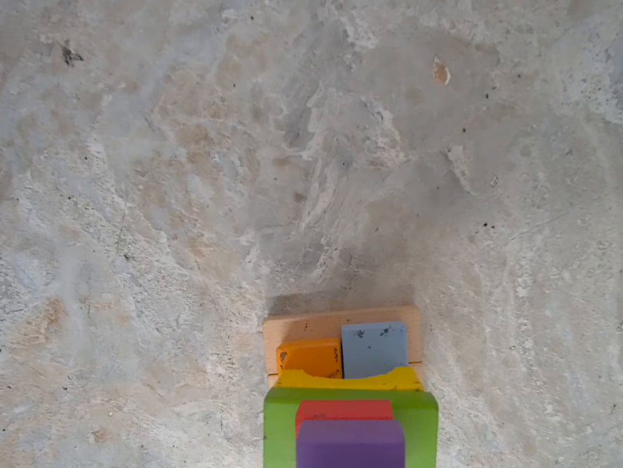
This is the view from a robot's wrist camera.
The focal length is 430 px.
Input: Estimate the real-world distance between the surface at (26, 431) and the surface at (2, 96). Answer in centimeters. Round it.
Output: 15 cm
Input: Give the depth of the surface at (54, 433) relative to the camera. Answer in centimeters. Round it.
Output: 22 cm
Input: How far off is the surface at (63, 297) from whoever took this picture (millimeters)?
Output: 225 mm
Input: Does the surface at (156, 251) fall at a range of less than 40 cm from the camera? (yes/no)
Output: yes
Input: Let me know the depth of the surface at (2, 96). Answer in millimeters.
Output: 233 mm
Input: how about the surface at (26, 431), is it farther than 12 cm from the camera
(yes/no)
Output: yes
